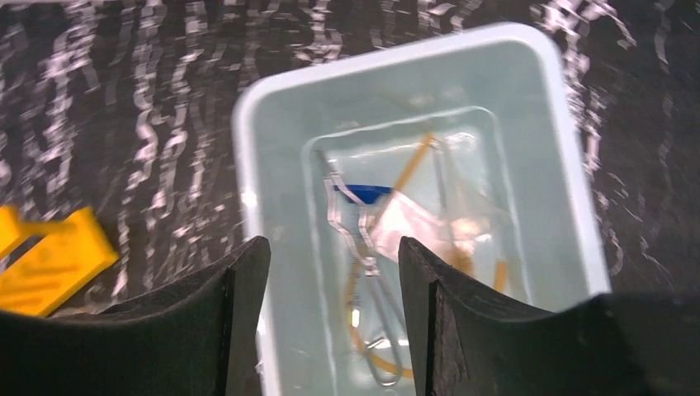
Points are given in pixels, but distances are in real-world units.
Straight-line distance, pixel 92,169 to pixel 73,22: 8 inches.
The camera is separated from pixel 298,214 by 12 inches.
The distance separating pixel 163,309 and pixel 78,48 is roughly 22 inches.
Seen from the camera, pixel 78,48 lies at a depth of 18 inches.
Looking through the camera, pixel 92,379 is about 2 inches away.
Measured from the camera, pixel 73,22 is 18 inches away.
